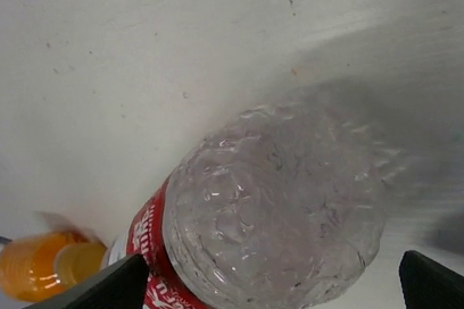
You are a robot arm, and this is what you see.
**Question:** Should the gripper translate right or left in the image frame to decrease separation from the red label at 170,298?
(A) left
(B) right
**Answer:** A

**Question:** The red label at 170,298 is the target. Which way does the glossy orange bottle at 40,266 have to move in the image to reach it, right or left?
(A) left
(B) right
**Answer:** B

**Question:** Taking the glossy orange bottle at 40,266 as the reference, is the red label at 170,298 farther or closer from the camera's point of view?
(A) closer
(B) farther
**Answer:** A

